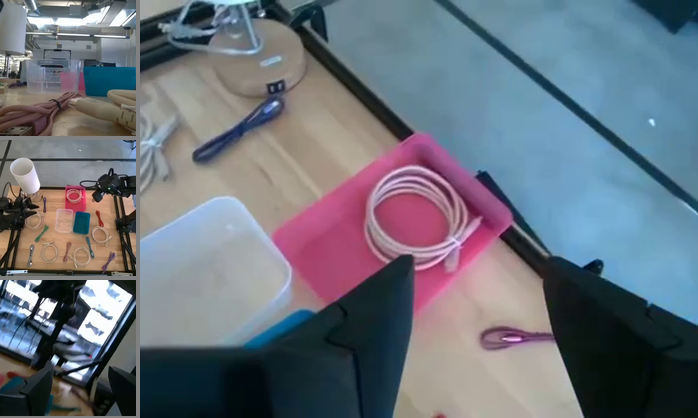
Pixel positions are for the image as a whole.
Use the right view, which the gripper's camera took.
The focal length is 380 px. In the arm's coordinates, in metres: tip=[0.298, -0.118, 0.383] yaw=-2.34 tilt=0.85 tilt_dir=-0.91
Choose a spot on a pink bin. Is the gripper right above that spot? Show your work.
Pink bin: at (328, 250)
Going straight down, the gripper lands at: (404, 372)
Error right in the image ≈ -0.111 m
Error up in the image ≈ 0.150 m
Image right, in the arm's axes = (cos(yaw), sin(yaw)) = (cos(-2.34), sin(-2.34)) = (-0.696, -0.718)
Image up, in the arm's axes = (-sin(yaw), cos(yaw)) = (0.718, -0.696)
Move = error right × image right + error up × image up = -0.111 × (-0.696, -0.718) + 0.150 × (0.718, -0.696) = (0.185, -0.025) m
Target = tip + move = (0.298, -0.118) + (0.185, -0.025) = (0.483, -0.143) m
Length of the move = √(0.185² + (-0.025)²) = 0.187 m
Lined up (within 0.02 m)? 0.187 ≥ 0.02, so no
